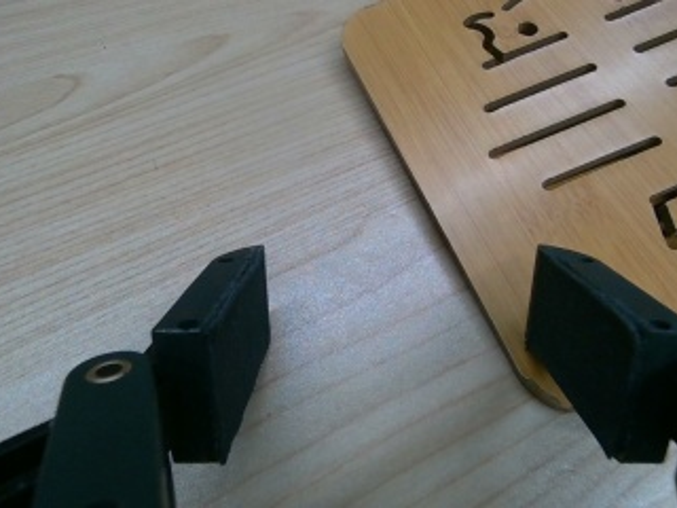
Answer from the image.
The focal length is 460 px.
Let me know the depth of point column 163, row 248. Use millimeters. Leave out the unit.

119

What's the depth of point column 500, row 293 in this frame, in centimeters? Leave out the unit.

11.3

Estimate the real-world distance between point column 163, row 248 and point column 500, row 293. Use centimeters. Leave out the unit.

8.6

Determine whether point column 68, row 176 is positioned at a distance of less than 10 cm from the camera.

no

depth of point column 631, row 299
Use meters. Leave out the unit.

0.069

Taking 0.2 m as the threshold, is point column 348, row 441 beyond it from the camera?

no

